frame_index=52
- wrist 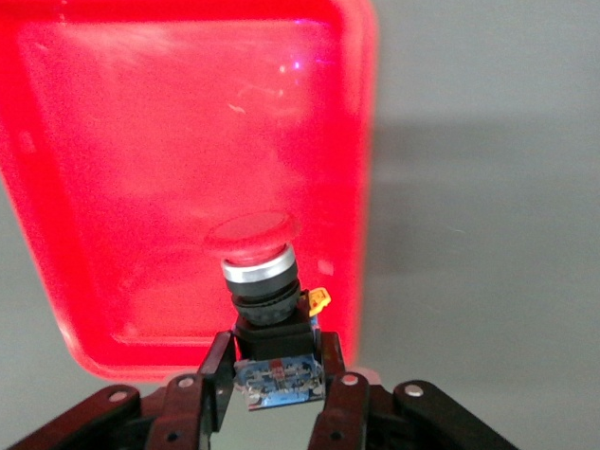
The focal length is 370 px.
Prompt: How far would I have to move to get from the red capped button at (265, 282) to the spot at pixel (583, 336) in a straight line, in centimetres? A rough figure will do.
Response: approx. 38 cm

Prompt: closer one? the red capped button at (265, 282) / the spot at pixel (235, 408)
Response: the red capped button at (265, 282)

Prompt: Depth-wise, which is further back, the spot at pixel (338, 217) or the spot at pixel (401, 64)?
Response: the spot at pixel (338, 217)

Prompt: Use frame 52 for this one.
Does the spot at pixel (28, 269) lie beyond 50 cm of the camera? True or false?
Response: false

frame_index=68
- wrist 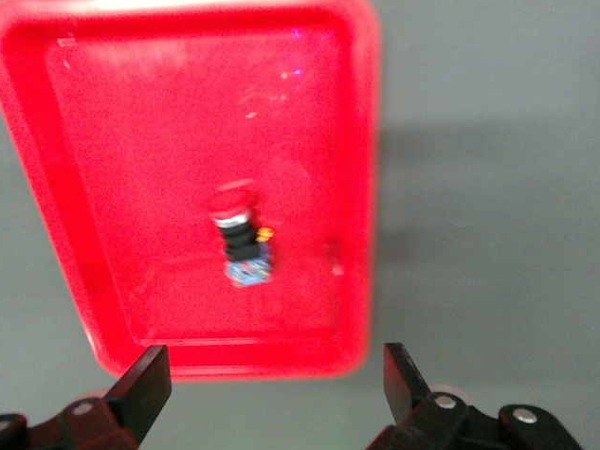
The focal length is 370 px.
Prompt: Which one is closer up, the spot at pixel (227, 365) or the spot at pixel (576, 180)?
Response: the spot at pixel (576, 180)

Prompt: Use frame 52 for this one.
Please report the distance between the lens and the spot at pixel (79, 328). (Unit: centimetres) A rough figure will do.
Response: approx. 34 cm

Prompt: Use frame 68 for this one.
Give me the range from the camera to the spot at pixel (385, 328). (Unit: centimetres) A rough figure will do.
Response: approx. 38 cm

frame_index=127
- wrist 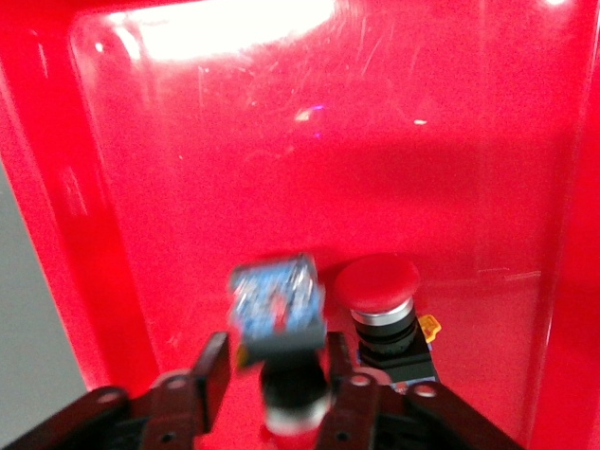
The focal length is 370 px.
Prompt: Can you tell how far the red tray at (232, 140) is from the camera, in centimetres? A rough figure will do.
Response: approx. 17 cm

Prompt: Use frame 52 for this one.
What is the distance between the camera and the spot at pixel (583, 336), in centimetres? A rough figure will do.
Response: approx. 36 cm

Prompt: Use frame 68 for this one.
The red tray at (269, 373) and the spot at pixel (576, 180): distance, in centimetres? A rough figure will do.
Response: approx. 33 cm

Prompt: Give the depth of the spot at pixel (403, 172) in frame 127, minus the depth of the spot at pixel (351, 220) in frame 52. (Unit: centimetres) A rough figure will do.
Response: -13 cm

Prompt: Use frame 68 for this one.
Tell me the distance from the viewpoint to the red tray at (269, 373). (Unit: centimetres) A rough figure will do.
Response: approx. 37 cm

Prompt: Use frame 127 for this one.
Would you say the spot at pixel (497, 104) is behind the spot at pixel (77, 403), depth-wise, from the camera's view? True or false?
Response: true

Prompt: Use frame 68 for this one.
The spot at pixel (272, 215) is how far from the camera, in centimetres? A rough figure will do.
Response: approx. 33 cm

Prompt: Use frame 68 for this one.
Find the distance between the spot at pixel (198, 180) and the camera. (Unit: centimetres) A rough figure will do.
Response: approx. 32 cm

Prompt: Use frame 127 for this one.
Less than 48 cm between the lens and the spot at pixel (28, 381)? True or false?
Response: true

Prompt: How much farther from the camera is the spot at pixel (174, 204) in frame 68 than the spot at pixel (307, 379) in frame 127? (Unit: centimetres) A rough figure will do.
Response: 18 cm

